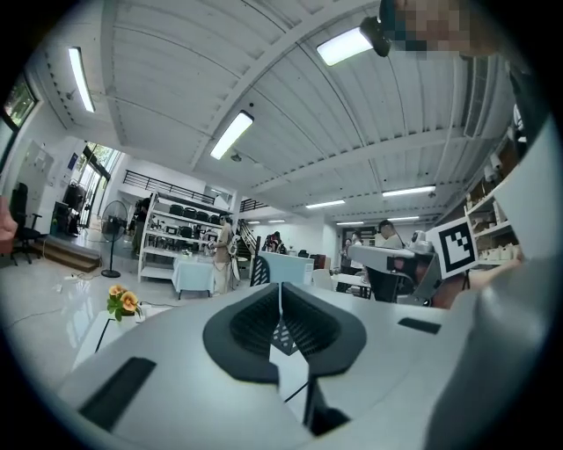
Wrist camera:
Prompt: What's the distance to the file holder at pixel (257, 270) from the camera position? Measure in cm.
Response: about 52.3 centimeters

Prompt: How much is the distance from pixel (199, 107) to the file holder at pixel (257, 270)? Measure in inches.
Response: about 91.4 inches

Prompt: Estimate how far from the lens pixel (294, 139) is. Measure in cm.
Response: about 203.3 centimeters

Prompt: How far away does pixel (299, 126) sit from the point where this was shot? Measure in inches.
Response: about 68.6 inches

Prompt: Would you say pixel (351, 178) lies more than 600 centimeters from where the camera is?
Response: no

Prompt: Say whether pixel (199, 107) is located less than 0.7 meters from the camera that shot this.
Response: no

